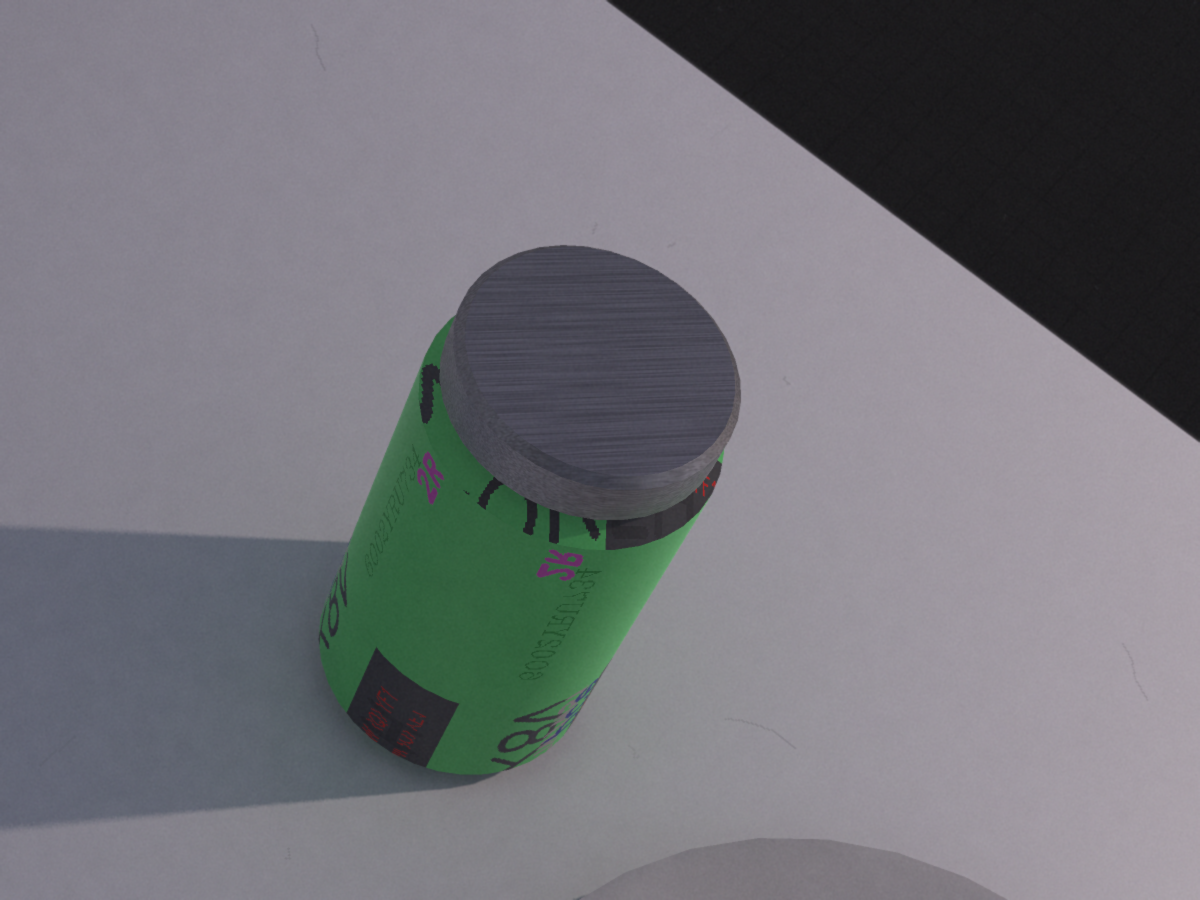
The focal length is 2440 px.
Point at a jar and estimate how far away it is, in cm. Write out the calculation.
Position in the image: (527, 506)
Opposite edges: (385, 453), (665, 570)
Span in the image = √((665 − 385)² + (570 − 453)²) = 303 px
Actual span ≈ 6.4 cm
Depth = focal length × actual span / span in the image = 2440 × 6.4 / 303 = 51.5 cm
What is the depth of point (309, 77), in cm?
68.3
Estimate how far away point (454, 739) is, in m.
0.551
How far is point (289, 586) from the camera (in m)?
0.587
